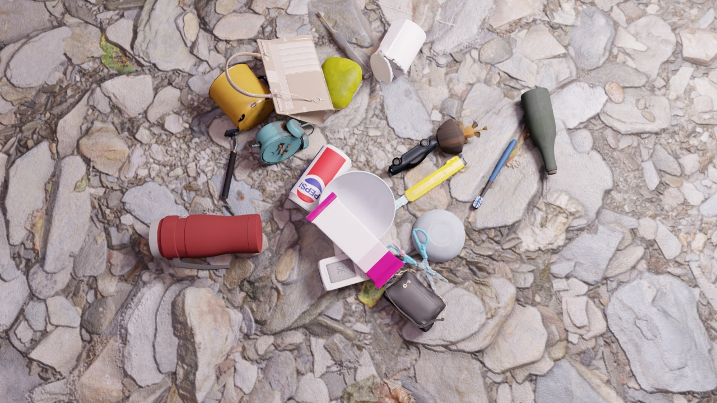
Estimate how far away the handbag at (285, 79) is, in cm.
99.8
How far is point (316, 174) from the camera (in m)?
0.975
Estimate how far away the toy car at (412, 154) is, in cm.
102.9
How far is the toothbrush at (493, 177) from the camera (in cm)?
103.8
